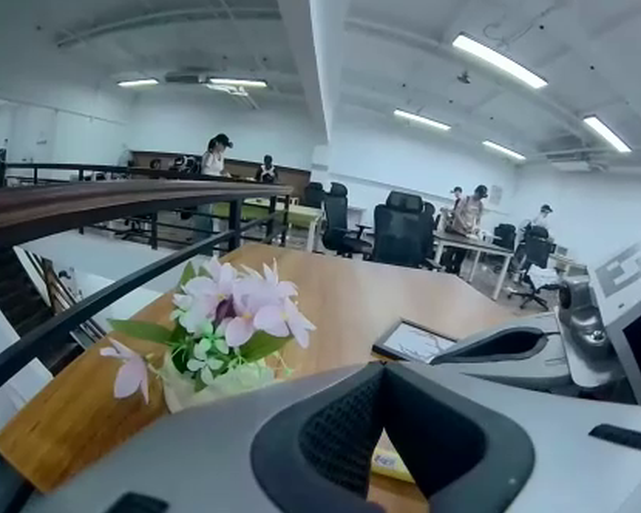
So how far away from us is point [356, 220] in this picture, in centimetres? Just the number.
529.1
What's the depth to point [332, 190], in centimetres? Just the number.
300.3
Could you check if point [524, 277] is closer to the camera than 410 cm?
Yes.
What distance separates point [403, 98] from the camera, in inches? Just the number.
166.2
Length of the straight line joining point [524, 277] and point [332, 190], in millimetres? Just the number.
3146
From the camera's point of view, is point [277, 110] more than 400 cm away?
Yes.
